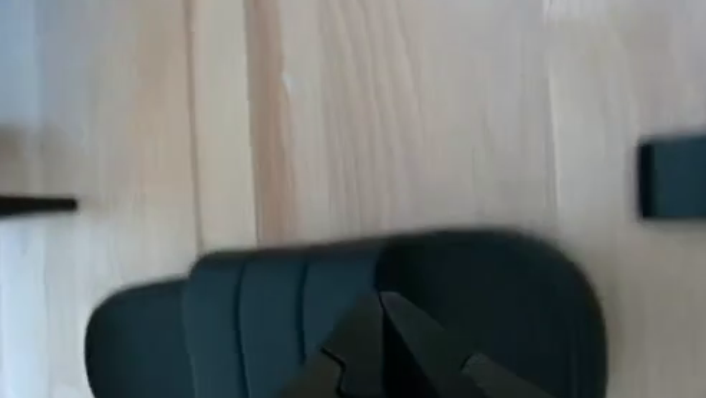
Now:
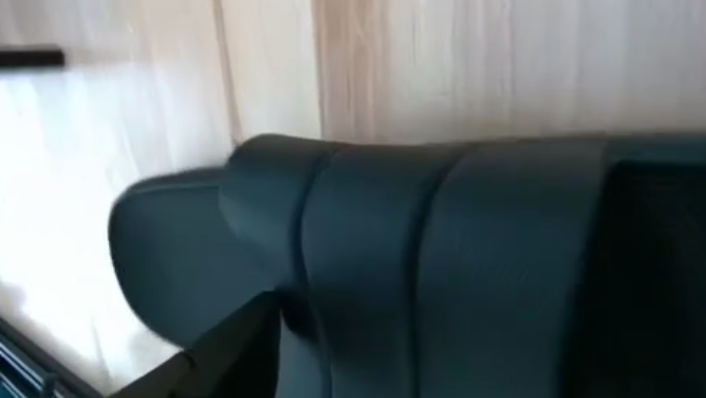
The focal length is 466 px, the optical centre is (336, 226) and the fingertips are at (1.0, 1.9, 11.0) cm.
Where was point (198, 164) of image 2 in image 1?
[170, 274]
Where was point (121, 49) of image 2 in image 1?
[123, 197]
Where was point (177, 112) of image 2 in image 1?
[158, 238]
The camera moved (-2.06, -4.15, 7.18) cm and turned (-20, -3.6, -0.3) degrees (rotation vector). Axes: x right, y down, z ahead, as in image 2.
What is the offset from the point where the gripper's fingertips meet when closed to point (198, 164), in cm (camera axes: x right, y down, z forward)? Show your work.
Match in image 1: (170, 274)
Lens distortion: small
With the camera's turn undone = (170, 274) rotated by (20, 3.6, 0.3) degrees = (199, 109)
Shift in y = 109 - 164 = -55 px
Pixels from centre = 109 - 226 = -117 px
Depth = (focal length * move down - pixels from centre * move ahead) / shift = (466 * (-4.15) - (-117) * 7.18) / (-55) = (-1933.9 - (-840.06)) / (-55) = -1093.84 / (-55) = 19.9 cm
Right of the camera = (x - centre x) * depth / focal length = (198 - 336) * 19.9 / 466 = -5.9 cm
Down from the camera = (y - centre y) * depth / focal length = (164 - 226) * 19.9 / 466 = -2.6 cm
From the fingertips = (right, down, depth) - fingertips = (-5.9, -2.6, 19.9) - (1.0, 1.9, 11.0) = (-6.9, -4.5, 8.9) cm
Between the fingers? no
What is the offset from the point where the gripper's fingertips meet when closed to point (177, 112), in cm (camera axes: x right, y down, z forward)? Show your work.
Match in image 1: (158, 238)
Lens distortion: small
With the camera's turn undone = (158, 238) rotated by (20, 3.6, 0.3) degrees = (183, 71)
Shift in y = 71 - 112 = -41 px
Pixels from centre = 71 - 226 = -155 px
Depth = (focal length * move down - pixels from centre * move ahead) / shift = (466 * (-4.15) - (-155) * 7.18) / (-41) = (-1933.9 - (-1112.9)) / (-41) = -821 / (-41) = 20.0 cm
Right of the camera = (x - centre x) * depth / focal length = (177 - 336) * 20.0 / 466 = -6.8 cm
Down from the camera = (y - centre y) * depth / focal length = (112 - 226) * 20.0 / 466 = -4.9 cm
From the fingertips = (right, down, depth) - fingertips = (-6.8, -4.9, 20.0) - (1.0, 1.9, 11.0) = (-7.8, -6.8, 9.0) cm
Between the fingers? no
